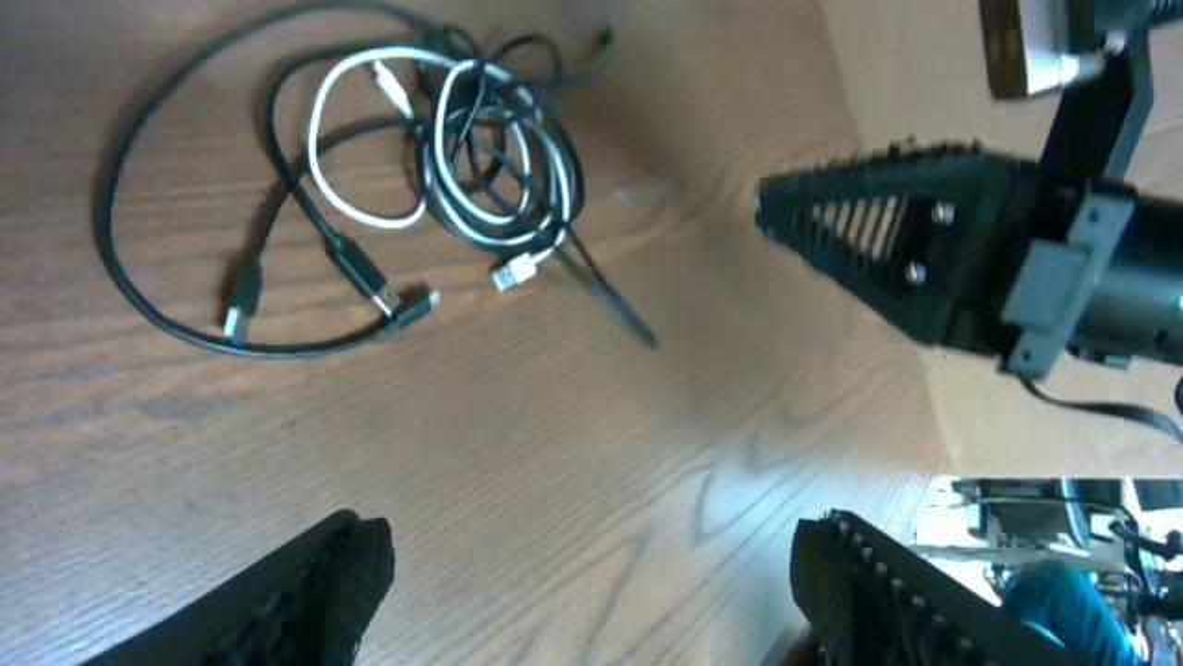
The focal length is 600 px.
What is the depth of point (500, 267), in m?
0.358
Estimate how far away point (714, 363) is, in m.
0.502
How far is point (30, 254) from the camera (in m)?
0.213
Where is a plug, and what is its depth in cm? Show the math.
Pixel: (520, 269)
Edge pixels: (493, 282), (533, 262)
Size in the image = sqrt((533 - 493)**2 + (282 - 262)**2) = 45 px
True size ~ 2.8 cm
Depth = focal length * true size / size in the image = 600 * 2.8 / 45 = 37.3 cm
